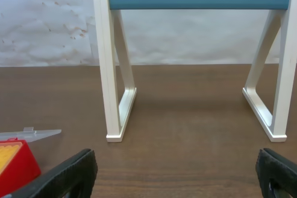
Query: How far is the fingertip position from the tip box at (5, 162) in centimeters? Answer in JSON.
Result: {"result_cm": 24.6}
